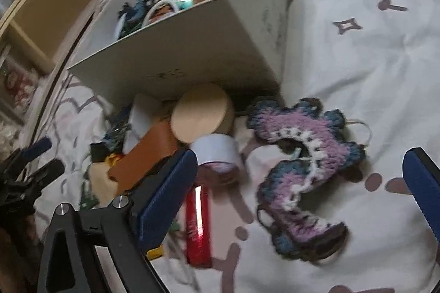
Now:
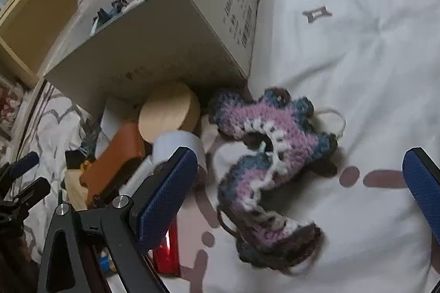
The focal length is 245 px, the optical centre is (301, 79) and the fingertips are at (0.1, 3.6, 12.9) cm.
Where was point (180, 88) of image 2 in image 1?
[215, 91]
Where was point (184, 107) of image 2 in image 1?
[220, 110]
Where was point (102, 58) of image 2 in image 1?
[134, 58]
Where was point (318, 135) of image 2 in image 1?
[348, 144]
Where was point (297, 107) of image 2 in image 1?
[331, 118]
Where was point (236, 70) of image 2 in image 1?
[271, 77]
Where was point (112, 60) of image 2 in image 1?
[146, 60]
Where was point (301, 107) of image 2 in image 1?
[335, 119]
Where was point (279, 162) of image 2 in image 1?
[317, 169]
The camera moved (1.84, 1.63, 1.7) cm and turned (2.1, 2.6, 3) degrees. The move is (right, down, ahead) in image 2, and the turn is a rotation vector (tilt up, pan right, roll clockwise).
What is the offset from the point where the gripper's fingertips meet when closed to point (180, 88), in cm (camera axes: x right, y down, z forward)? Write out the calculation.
Same point in image 1: (215, 91)
Lens distortion: too large to triangulate
Depth ≈ 20.7 cm
Right of the camera ≈ -11.2 cm
Down from the camera ≈ 0.8 cm
From the fingertips = (right, down, depth) − fingertips = (-11.2, 0.8, 20.7) − (0.1, 3.6, 12.9) = (-11.3, -2.8, 7.8) cm
Between the fingers? no
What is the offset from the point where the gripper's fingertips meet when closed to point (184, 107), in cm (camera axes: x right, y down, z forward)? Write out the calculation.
Same point in image 1: (220, 110)
Lens distortion: too large to triangulate
Depth ≈ 19.3 cm
Right of the camera ≈ -10.1 cm
Down from the camera ≈ 2.4 cm
From the fingertips = (right, down, depth) − fingertips = (-10.1, 2.4, 19.3) − (0.1, 3.6, 12.9) = (-10.2, -1.2, 6.4) cm
Between the fingers? no
